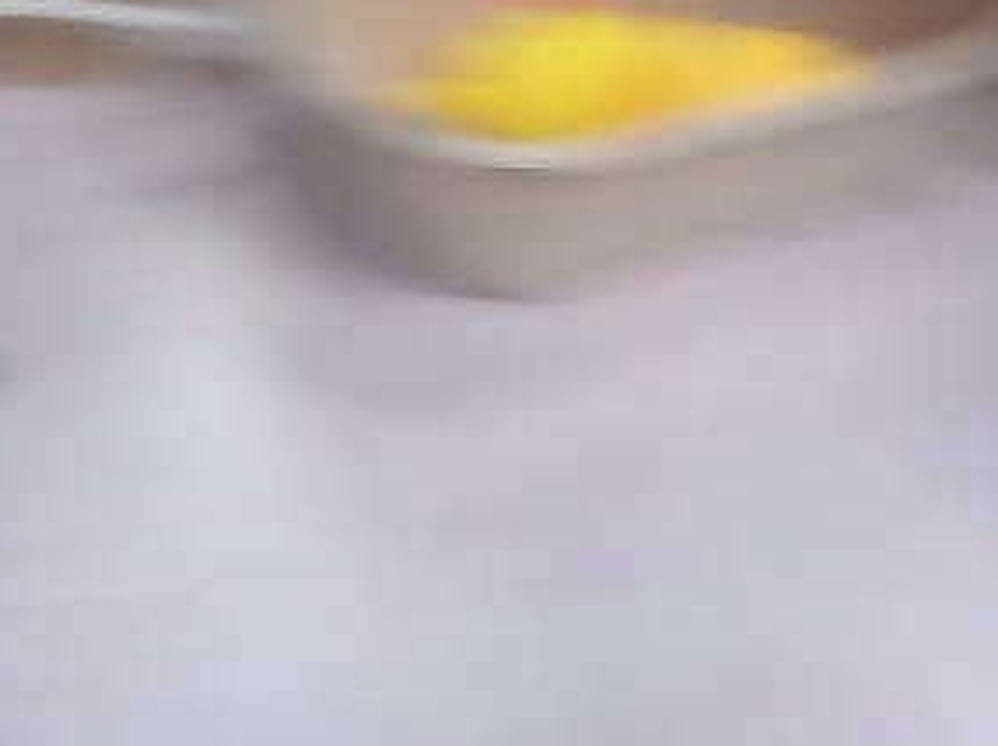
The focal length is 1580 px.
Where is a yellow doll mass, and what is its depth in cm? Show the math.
Position in the image: (600, 68)
Edges: (397, 77), (863, 77)
Size in pixels = 863 − 397 = 466 px
Real size ≈ 11.3 cm
Depth = focal length × real size / size in pixels = 1580 × 11.3 / 466 = 38.3 cm
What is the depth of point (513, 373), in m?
0.327
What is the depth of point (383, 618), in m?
0.273
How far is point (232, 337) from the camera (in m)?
0.333
